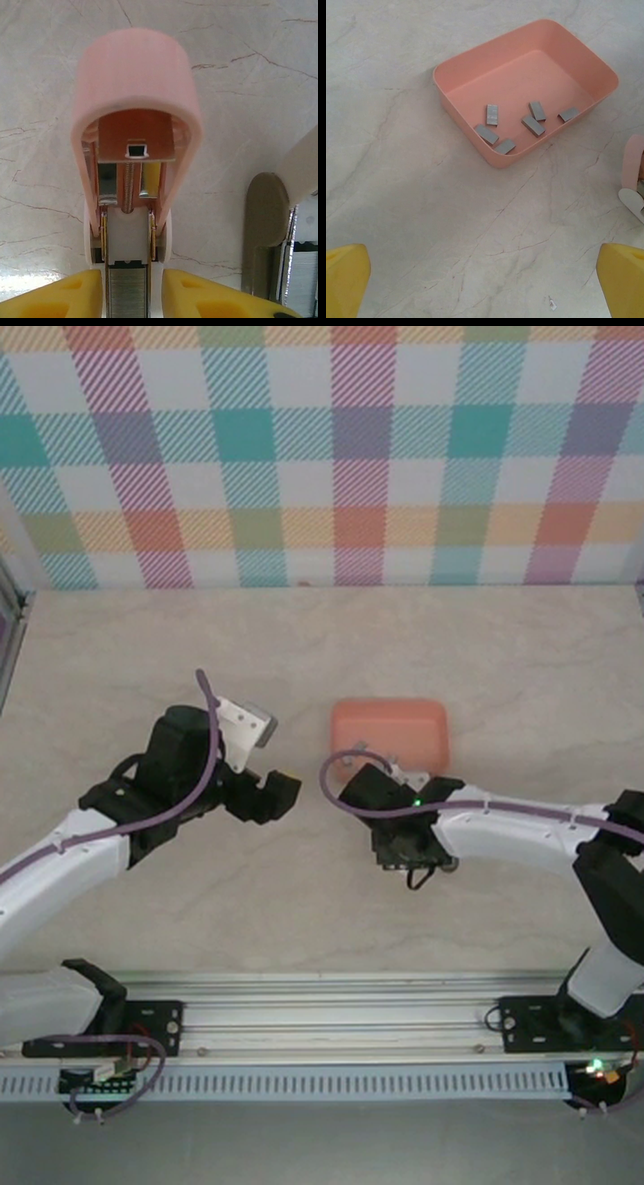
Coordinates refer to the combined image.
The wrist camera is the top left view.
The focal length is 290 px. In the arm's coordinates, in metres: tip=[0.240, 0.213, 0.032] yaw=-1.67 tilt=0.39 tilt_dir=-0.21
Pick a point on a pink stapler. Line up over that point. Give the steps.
Pink stapler: pixel (133, 81)
Going straight down, the gripper lands at: (130, 281)
Gap right in the picture ≈ -0.001 m
Gap up in the picture ≈ 0.052 m
Picture right, in the arm's axes = (cos(yaw), sin(yaw)) = (cos(-1.67), sin(-1.67)) = (-0.099, -0.995)
Picture up, in the arm's axes = (-sin(yaw), cos(yaw)) = (0.995, -0.099)
Move = gap right × picture right + gap up × picture up = -0.001 × (-0.099, -0.995) + 0.052 × (0.995, -0.099) = (0.052, -0.004) m
Target = tip + move = (0.240, 0.213) + (0.052, -0.004) = (0.292, 0.209) m
Length of the move = √(0.052² + (-0.004)²) = 0.052 m
Lined up already (within 0.02 m)? 0.052 ≥ 0.02, so no
